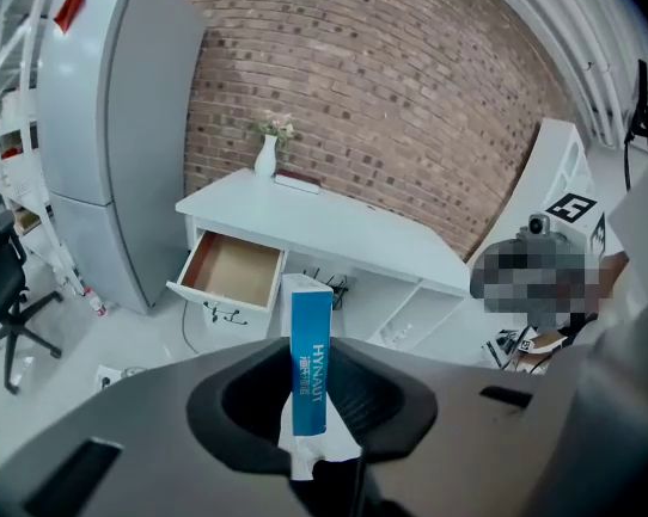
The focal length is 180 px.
Input: is point (164, 244) behind the drawer near (230, 272) depth-wise
Reply YES or NO.
Output: YES
Input: Camera distance of the vase near (266, 154)? Give it in centimeters. A rough figure will do. Don't use digits.
Output: eighty centimetres
Input: How much greater is the camera distance to point (150, 315) than to point (301, 309)? Give it in centimeters. A rough figure will do. Don't use digits.
Output: seventy-one centimetres
